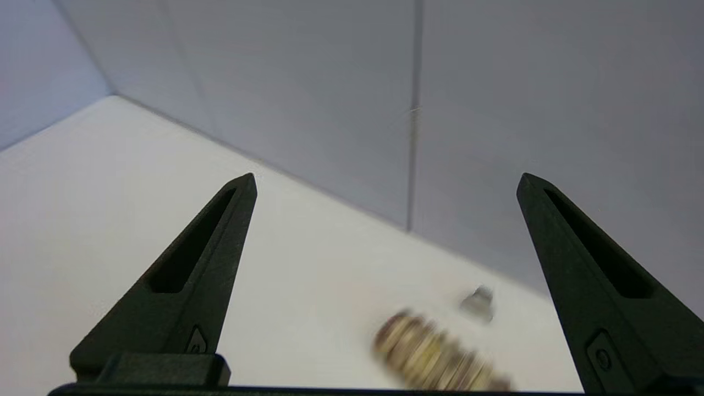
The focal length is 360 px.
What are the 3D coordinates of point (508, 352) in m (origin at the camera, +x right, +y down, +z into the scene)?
(0.180, 0.180, 0.410)

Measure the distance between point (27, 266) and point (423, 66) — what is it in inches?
25.07

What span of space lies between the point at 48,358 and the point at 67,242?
0.202m

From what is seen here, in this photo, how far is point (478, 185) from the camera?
0.390 metres

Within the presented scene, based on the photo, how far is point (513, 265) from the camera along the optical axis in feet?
1.453

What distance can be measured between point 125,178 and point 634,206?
0.773 metres

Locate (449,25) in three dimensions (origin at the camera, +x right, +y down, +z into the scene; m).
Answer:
(0.079, -0.143, 0.292)

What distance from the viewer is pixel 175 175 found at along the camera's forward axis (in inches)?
26.51

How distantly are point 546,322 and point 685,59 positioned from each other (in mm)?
321

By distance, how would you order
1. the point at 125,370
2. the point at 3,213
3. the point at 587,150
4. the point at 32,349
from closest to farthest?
the point at 125,370
the point at 587,150
the point at 32,349
the point at 3,213

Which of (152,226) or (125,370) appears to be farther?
(152,226)

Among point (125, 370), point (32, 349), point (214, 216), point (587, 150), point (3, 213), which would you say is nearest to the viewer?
point (125, 370)

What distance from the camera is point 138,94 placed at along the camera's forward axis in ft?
2.652

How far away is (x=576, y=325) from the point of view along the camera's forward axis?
0.093 meters

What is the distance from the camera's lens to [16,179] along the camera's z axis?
2.272 ft

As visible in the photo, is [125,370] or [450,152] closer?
[125,370]

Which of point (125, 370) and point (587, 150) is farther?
point (587, 150)

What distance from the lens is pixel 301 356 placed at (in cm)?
42.3

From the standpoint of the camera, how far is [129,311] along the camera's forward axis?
75mm

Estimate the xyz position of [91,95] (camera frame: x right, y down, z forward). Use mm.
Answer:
(-629, -245, 846)

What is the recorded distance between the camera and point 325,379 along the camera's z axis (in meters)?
0.402

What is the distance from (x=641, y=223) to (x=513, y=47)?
0.189 metres

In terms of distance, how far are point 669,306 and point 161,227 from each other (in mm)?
631
